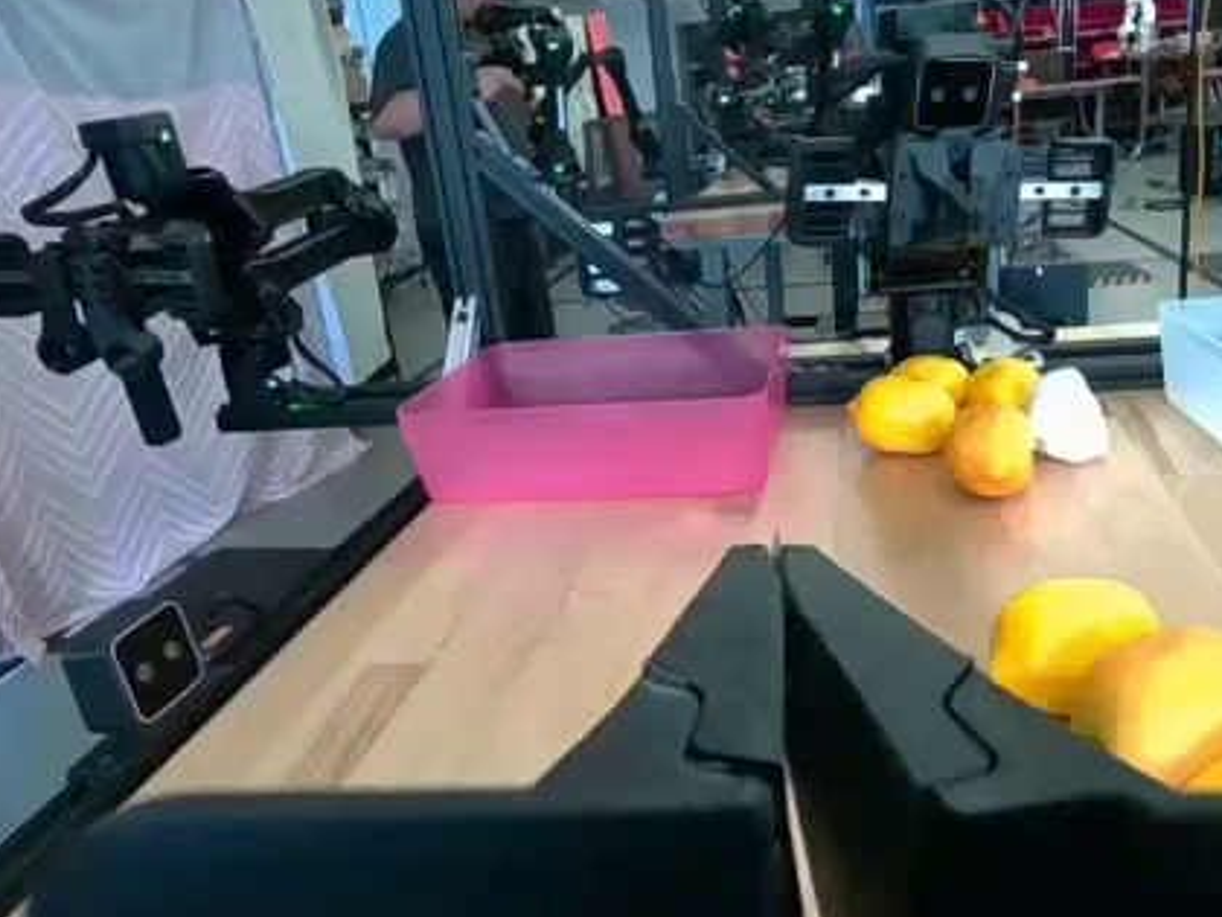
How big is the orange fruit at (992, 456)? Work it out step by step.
Physical size ~ 5.3 cm
Edge pixels: (992, 406), (992, 496)
Size in pixels = 496 - 406 = 90 px
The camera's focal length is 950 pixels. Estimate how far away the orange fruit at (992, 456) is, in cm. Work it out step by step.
Depth = focal length * physical size / size in pixels = 950 * 5.3 / 90 = 55.9 cm
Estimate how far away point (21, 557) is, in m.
1.79
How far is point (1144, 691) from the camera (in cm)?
29.3
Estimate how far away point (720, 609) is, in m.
0.09
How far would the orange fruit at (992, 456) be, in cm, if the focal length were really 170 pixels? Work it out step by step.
Depth = focal length * physical size / size in pixels = 170 * 5.3 / 90 = 10.0 cm
